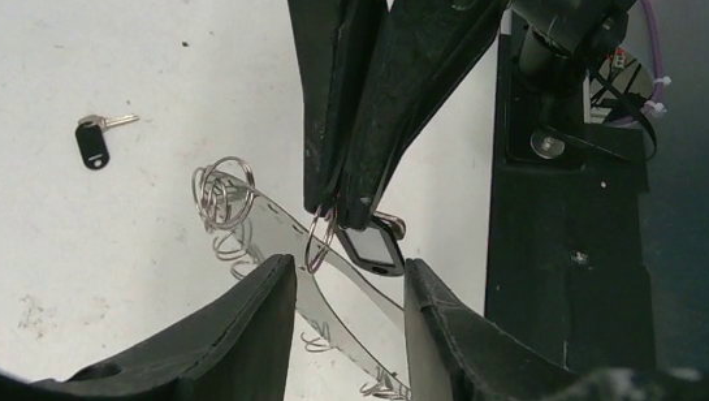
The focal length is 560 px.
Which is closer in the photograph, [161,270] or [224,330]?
[224,330]

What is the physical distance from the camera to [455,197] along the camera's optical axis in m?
0.486

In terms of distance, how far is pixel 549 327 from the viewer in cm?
43.5

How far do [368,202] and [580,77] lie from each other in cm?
40.8

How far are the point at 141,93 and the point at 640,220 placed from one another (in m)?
0.464

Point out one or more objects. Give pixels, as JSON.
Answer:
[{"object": "keyring", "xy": [249, 189]}]

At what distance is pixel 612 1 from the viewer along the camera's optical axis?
15.48 inches

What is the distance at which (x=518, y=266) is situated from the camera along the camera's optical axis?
45.7 cm

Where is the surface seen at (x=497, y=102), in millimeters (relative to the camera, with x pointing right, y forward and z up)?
(134, 524, 92)

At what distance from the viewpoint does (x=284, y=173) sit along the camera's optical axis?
1.623 ft

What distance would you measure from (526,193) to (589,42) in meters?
0.134

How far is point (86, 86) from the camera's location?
0.534 meters

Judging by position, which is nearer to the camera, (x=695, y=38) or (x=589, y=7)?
(x=589, y=7)

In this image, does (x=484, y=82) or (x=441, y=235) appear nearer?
(x=441, y=235)

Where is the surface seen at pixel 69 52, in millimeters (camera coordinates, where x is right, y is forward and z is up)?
(-276, 551, 143)

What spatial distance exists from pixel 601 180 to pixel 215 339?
0.467 m

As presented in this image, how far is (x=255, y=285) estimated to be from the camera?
11.8cm

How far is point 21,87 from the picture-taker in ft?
1.753
